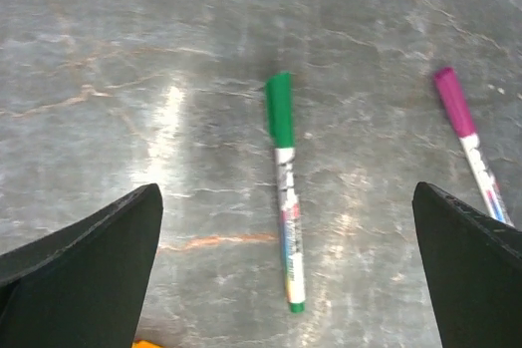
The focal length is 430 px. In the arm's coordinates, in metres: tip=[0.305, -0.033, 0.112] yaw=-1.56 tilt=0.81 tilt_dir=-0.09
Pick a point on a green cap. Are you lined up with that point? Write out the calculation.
Green cap: pixel (279, 100)
Where the gripper would land, going straight down: (271, 162)
Error right in the picture ≈ 0.004 m
Error up in the picture ≈ 0.035 m
Picture right, in the arm's axes = (cos(yaw), sin(yaw)) = (cos(-1.56), sin(-1.56)) = (0.011, -1.000)
Picture up, in the arm's axes = (-sin(yaw), cos(yaw)) = (1.000, 0.011)
Move = error right · picture right + error up · picture up = 0.004 · (0.011, -1.000) + 0.035 · (1.000, 0.011) = (0.035, -0.004) m
Target = tip + move = (0.305, -0.033) + (0.035, -0.004) = (0.340, -0.037) m
Length of the move = √(0.035² + (-0.004)²) = 0.035 m
Lined up (within 0.02 m)? 0.035 ≥ 0.02, so no
